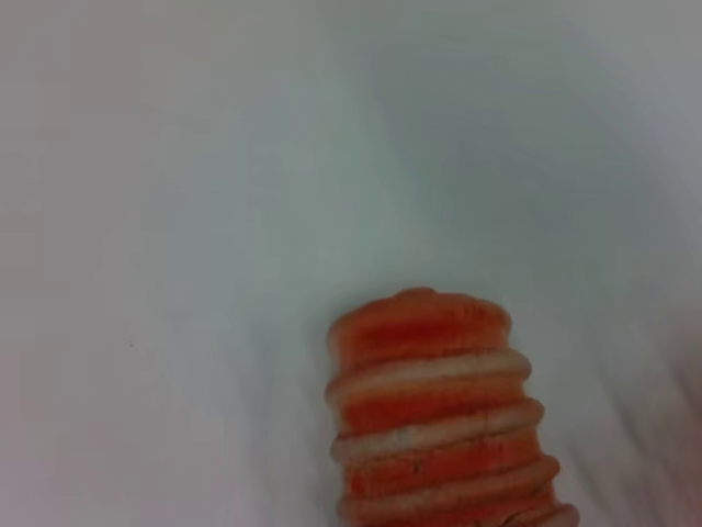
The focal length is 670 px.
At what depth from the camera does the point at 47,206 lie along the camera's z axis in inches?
8.25

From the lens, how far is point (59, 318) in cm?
20.0

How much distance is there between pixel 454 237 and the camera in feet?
0.79

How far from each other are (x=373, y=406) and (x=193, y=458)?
2.34 inches

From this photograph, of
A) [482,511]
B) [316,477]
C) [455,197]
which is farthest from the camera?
[455,197]

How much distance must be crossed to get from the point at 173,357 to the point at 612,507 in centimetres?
15.2

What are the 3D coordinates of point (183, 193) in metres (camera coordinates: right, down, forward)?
(-0.053, -0.024, 0.221)

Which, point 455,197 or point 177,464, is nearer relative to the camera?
point 177,464

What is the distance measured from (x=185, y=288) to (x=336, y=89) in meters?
0.09

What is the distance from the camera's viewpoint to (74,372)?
19.7 centimetres

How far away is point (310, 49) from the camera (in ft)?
0.82

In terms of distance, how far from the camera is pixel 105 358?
20.0 cm

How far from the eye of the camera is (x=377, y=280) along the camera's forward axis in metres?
0.23

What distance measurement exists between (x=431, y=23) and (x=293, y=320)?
134 millimetres

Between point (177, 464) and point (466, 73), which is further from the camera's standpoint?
point (466, 73)

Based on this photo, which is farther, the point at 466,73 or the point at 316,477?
the point at 466,73

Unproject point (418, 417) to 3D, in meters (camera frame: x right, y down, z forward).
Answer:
(0.020, 0.040, 0.176)

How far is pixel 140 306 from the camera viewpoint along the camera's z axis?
0.679ft

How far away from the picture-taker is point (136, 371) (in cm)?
20.1

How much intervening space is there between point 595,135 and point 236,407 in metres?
0.18

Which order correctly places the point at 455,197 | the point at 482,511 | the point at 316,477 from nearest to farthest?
the point at 482,511 < the point at 316,477 < the point at 455,197

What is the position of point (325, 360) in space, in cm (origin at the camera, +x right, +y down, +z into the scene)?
(-0.6, 3.0, 21.5)

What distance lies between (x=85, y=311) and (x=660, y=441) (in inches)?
7.76
